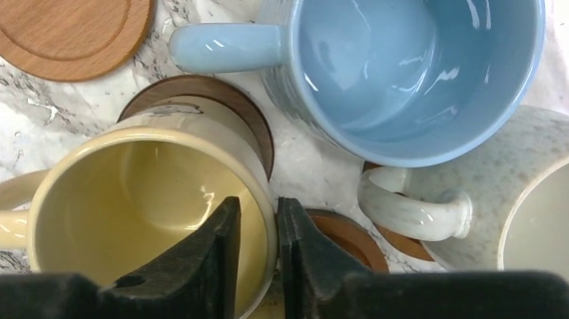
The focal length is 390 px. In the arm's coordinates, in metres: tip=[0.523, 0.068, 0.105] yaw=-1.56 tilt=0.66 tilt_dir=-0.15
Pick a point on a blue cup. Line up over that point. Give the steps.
Blue cup: at (396, 38)
Where the gripper would land: (259, 203)
Error right in the picture ≈ 0.084 m
Error up in the picture ≈ 0.065 m
Picture right, in the arm's axes = (cos(yaw), sin(yaw)) = (cos(-1.56), sin(-1.56)) = (0.011, -1.000)
Picture up, in the arm's axes = (-sin(yaw), cos(yaw)) = (1.000, 0.011)
Move = error right × picture right + error up × picture up = 0.084 × (0.011, -1.000) + 0.065 × (1.000, 0.011) = (0.066, -0.083) m
New position = tip + move = (0.523, 0.068) + (0.066, -0.083) = (0.589, -0.015) m
Distance to move = √(0.066² + (-0.083)²) = 0.106 m
Lined up already (within 0.02 m)? 0.106 ≥ 0.02, so no
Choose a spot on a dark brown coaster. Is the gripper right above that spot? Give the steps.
Dark brown coaster: at (340, 228)
Where the gripper would land: (259, 203)
Error right in the picture ≈ 0.057 m
Error up in the picture ≈ -0.047 m
Picture right, in the arm's axes = (cos(yaw), sin(yaw)) = (cos(-1.56), sin(-1.56)) = (0.011, -1.000)
Picture up, in the arm's axes = (-sin(yaw), cos(yaw)) = (1.000, 0.011)
Move = error right × picture right + error up × picture up = 0.057 × (0.011, -1.000) + (-0.047) × (1.000, 0.011) = (-0.046, -0.058) m
New position = tip + move = (0.523, 0.068) + (-0.046, -0.058) = (0.477, 0.010) m
Distance to move = √((-0.046)² + (-0.058)²) = 0.074 m
Lined up (within 0.02 m)? 0.074 ≥ 0.02, so no
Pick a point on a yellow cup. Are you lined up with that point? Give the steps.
Yellow cup: at (143, 183)
Where the gripper would land: (259, 203)
Error right in the picture ≈ -0.053 m
Error up in the picture ≈ -0.006 m (measured parallel to the ground, though from here the point appears above the landing spot)
Picture right, in the arm's axes = (cos(yaw), sin(yaw)) = (cos(-1.56), sin(-1.56)) = (0.011, -1.000)
Picture up, in the arm's axes = (-sin(yaw), cos(yaw)) = (1.000, 0.011)
Move = error right × picture right + error up × picture up = -0.053 × (0.011, -1.000) + (-0.006) × (1.000, 0.011) = (-0.007, 0.053) m
New position = tip + move = (0.523, 0.068) + (-0.007, 0.053) = (0.516, 0.121) m
Distance to move = √((-0.007)² + 0.053²) = 0.053 m
Lined up (within 0.02 m)? 0.053 ≥ 0.02, so no
